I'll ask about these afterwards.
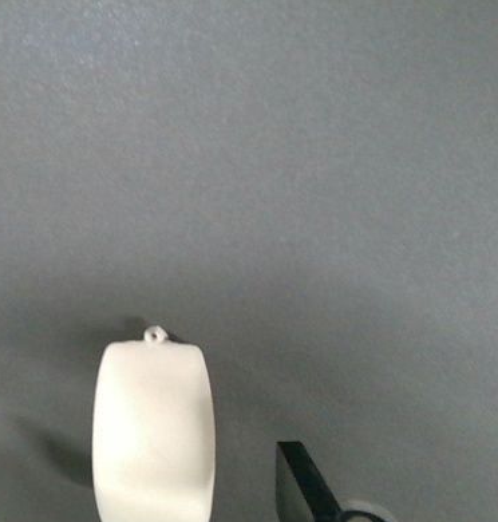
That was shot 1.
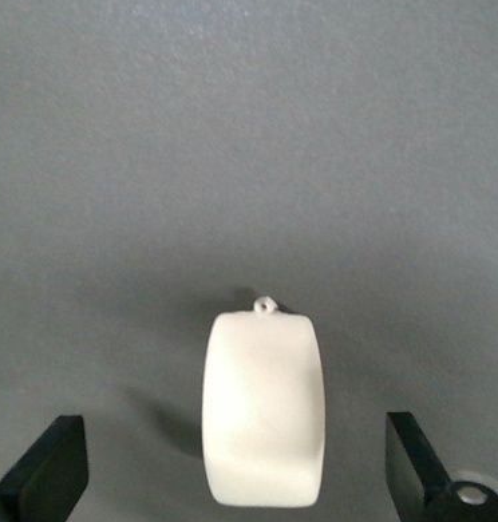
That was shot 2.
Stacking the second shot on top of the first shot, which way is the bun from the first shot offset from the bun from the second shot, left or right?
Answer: left
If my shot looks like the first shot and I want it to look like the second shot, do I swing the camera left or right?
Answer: left
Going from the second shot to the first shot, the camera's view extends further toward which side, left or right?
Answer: right
